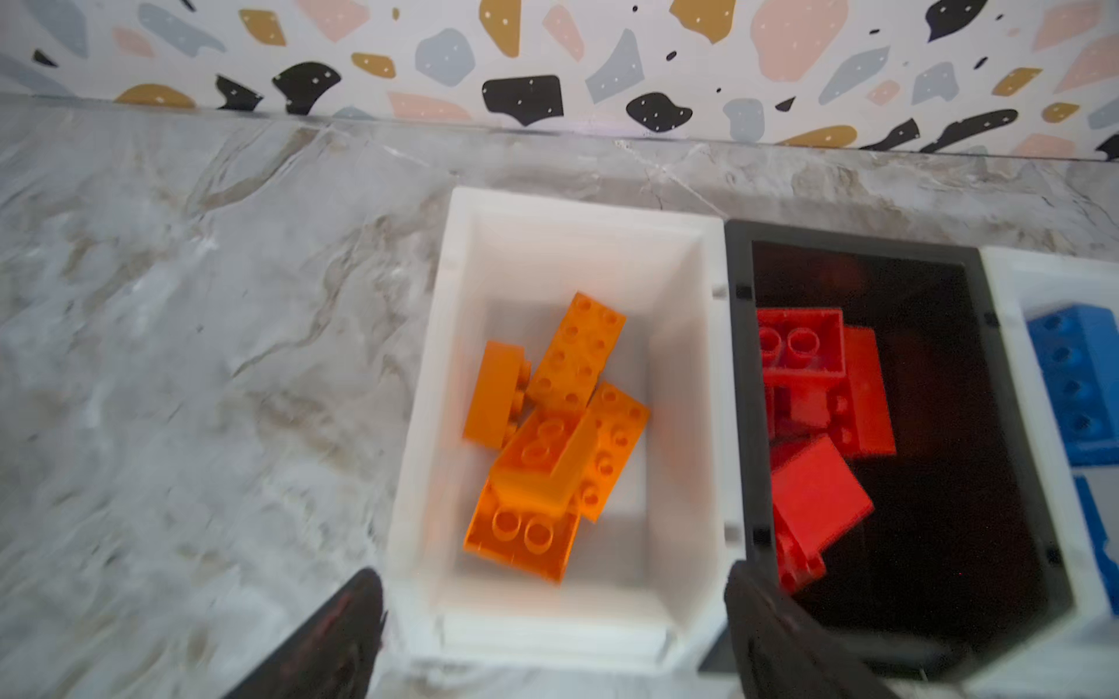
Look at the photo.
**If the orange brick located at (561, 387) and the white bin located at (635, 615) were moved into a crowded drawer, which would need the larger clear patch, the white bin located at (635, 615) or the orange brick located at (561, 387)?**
the white bin

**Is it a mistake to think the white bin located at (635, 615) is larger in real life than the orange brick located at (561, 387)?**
no

